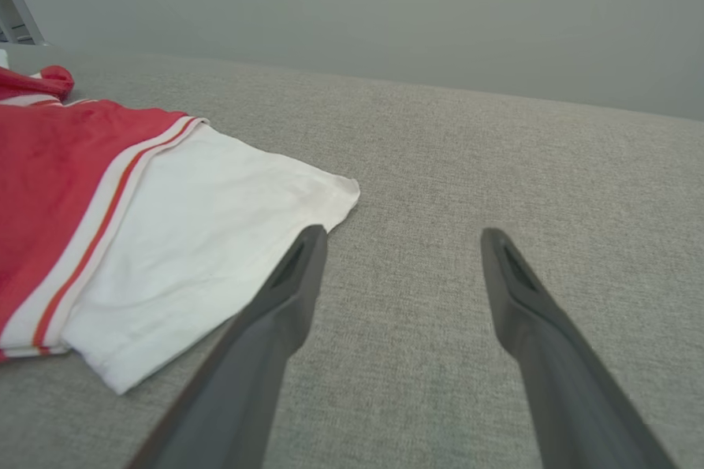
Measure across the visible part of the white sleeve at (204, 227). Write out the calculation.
Real span ≈ 13.4 cm
Opposite edges: (68, 346), (286, 156)
Span in the image = √((286 - 68)² + (346 - 156)²) = 289 px
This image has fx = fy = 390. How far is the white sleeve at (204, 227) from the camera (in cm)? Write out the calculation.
Distance = focal length × real span / span in the image = 390 × 13.4 / 289 = 18.1 cm
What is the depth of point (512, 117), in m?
0.31
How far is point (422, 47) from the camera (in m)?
0.55
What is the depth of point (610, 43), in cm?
49.9
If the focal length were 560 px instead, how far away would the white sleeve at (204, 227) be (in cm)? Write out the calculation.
Distance = focal length × real span / span in the image = 560 × 13.4 / 289 = 26.0 cm
